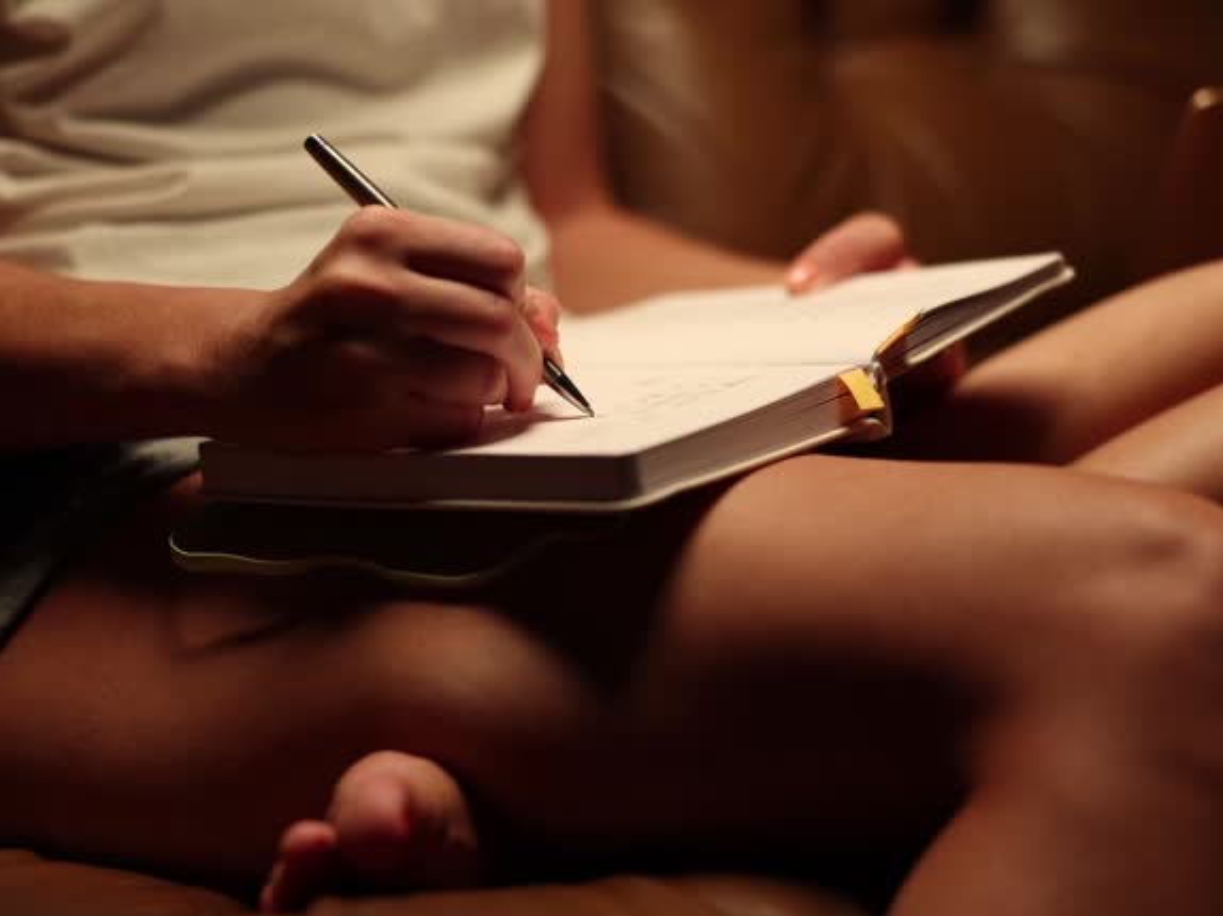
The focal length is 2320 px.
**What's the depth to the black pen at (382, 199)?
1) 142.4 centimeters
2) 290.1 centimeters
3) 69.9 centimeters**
3

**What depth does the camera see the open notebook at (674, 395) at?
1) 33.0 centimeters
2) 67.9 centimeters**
2

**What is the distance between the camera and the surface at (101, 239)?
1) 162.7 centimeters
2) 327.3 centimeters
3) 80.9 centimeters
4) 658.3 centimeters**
3

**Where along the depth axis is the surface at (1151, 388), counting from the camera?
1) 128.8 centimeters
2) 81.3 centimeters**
2

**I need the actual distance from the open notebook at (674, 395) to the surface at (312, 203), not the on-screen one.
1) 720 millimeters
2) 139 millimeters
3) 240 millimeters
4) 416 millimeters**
3

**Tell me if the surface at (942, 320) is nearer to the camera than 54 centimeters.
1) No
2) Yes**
1

